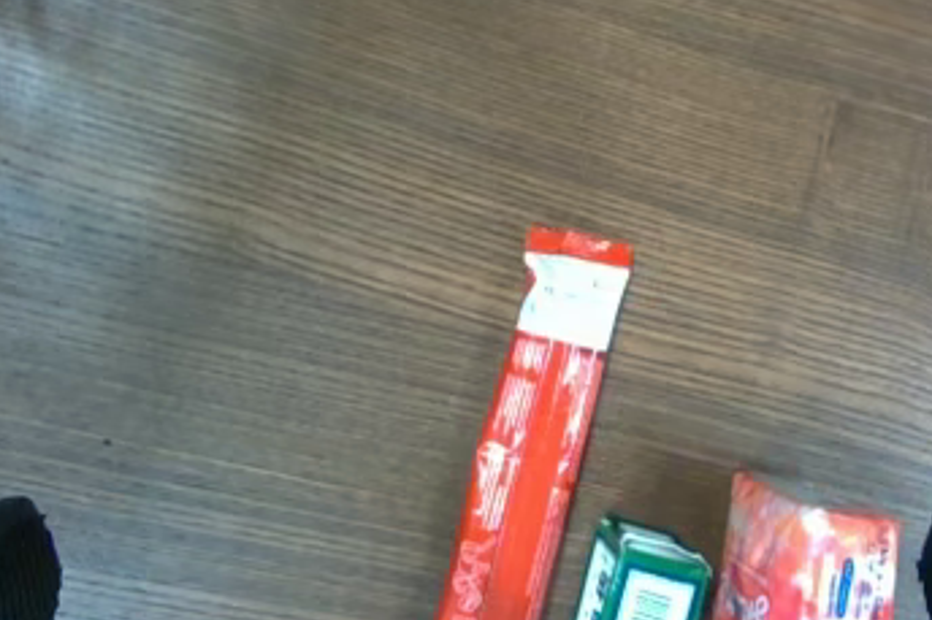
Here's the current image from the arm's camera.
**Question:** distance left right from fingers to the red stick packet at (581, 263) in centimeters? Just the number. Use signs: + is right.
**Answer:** 2.5

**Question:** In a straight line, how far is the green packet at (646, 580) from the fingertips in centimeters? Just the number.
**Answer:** 14.5

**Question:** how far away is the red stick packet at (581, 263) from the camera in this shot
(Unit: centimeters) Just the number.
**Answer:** 25.3

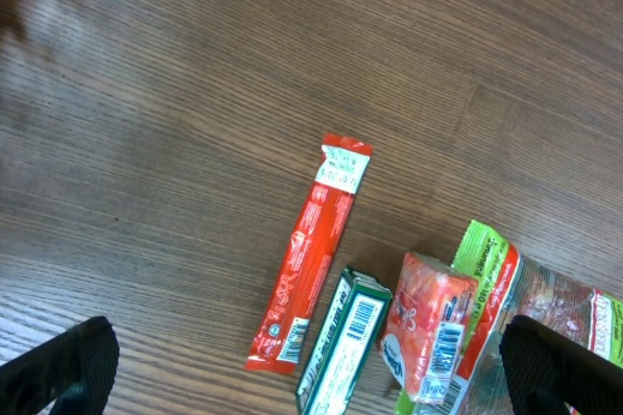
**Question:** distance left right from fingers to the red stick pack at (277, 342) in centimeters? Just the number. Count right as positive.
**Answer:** -2.0

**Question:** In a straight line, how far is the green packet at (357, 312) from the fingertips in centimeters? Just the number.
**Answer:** 13.4

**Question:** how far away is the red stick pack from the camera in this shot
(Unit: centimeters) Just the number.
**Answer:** 24.1

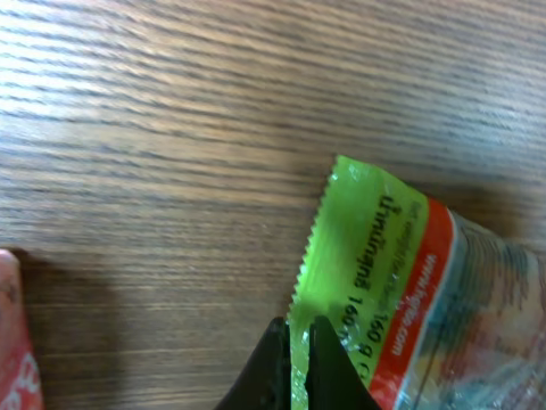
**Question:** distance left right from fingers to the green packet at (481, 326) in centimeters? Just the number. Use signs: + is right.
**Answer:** 5.4

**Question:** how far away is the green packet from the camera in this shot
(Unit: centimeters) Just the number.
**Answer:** 10.8

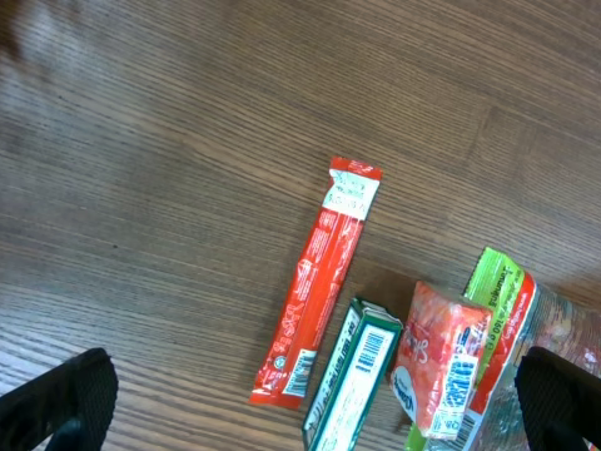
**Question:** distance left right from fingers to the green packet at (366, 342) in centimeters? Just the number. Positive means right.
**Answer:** 2.6

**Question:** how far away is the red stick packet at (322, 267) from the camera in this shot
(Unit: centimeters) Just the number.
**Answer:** 23.9

